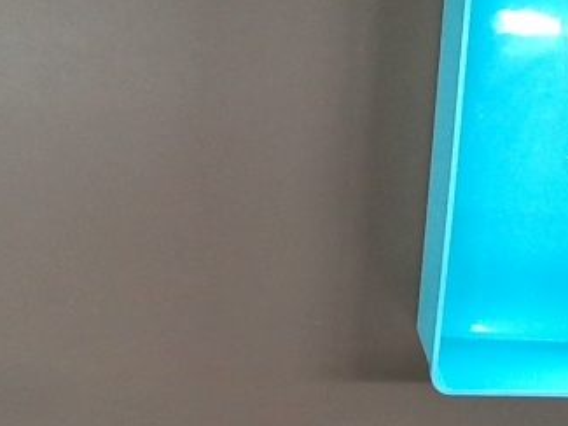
The vector from the point at (273, 383) to the bin near (448, 170) has a length of 23.8 centimeters.
The distance of the point at (133, 261) from the point at (217, 119) is about 13.4 centimeters.
Measured point to point, the point at (324, 252) and the point at (152, 311) are 15.1 centimeters apart.
